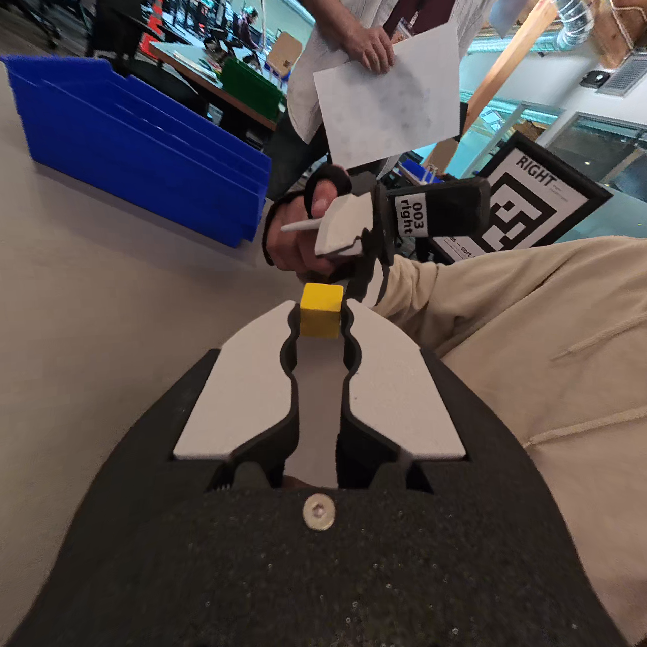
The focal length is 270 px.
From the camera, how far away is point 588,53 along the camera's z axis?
349.4 centimetres

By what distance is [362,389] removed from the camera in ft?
0.26

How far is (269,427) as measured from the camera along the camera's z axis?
0.223ft

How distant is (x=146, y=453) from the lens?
0.06m

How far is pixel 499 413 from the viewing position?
0.35 m

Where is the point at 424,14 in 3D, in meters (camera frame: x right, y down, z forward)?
(0.276, -0.845, 0.743)

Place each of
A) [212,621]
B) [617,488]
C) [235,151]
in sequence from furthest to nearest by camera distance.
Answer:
[235,151], [617,488], [212,621]

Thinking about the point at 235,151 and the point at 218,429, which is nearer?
the point at 218,429

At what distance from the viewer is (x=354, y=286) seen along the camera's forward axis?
204mm

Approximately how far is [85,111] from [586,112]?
17.301 feet

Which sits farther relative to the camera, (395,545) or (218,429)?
(218,429)

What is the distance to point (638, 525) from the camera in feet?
0.78

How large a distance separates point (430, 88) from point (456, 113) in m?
0.08

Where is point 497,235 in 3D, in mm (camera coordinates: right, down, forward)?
(434, -220, 679)

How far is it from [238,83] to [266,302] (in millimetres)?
1516

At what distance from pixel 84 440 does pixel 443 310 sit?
1.525ft

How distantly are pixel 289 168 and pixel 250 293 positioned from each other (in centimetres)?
82.8

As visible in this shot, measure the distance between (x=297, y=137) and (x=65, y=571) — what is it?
1.15 m

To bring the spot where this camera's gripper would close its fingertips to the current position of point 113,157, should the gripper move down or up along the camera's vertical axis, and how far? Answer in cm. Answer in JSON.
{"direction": "up", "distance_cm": 20.0}

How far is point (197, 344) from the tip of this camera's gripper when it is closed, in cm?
20.1

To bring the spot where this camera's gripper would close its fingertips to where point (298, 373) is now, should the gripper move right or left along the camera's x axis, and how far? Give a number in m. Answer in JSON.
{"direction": "left", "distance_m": 0.029}

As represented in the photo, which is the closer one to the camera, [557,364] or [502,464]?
[502,464]

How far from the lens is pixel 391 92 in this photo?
2.192 ft

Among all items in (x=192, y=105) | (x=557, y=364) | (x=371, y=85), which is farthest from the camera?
(x=192, y=105)

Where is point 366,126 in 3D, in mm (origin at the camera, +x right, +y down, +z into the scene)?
(112, -507, 700)

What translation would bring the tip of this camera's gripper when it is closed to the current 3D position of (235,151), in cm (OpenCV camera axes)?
(-16.7, -31.9, 37.6)

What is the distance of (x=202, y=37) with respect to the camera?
162.56 inches
